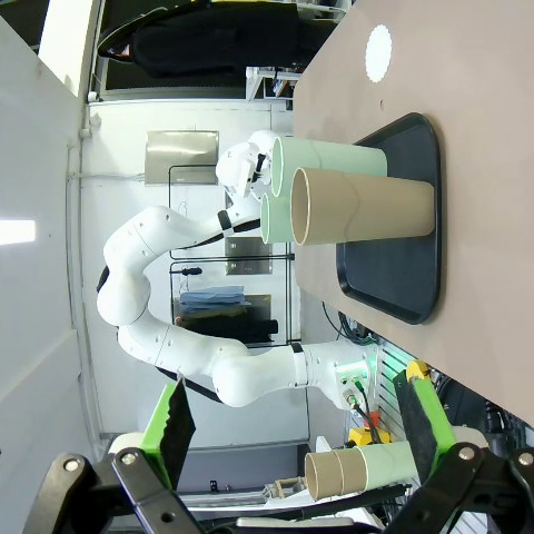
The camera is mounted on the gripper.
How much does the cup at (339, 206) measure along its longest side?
16.8 centimetres.
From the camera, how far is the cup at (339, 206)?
40.3 centimetres.
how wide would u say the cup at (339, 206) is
7.0 centimetres.
